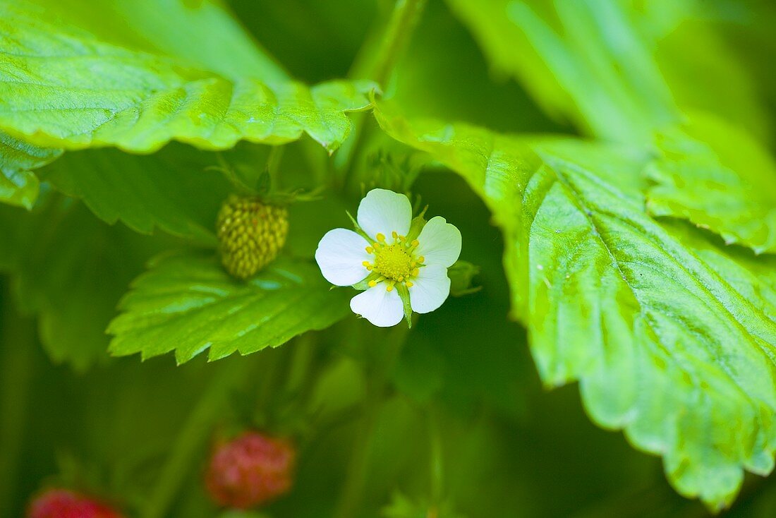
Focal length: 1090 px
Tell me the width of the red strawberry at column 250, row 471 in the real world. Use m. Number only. 0.009
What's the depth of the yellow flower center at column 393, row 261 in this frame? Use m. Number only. 0.124
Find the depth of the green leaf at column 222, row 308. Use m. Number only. 0.126
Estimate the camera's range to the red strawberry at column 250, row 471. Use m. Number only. 0.144
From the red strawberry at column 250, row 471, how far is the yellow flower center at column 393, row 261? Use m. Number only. 0.039
